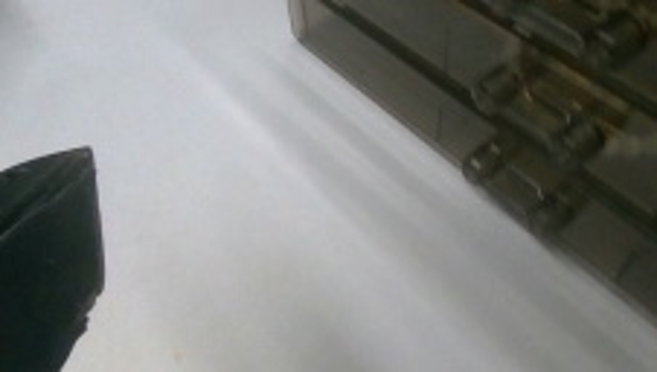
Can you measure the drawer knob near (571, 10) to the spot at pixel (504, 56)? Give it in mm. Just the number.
31
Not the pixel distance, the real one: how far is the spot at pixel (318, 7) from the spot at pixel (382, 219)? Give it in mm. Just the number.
82
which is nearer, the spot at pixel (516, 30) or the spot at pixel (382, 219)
spot at pixel (516, 30)
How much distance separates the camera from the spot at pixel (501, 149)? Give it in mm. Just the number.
188
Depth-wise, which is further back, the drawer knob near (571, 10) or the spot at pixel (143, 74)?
spot at pixel (143, 74)
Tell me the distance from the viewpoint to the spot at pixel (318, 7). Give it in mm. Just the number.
228
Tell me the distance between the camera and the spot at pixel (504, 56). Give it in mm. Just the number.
164
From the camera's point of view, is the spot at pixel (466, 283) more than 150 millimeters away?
Yes.
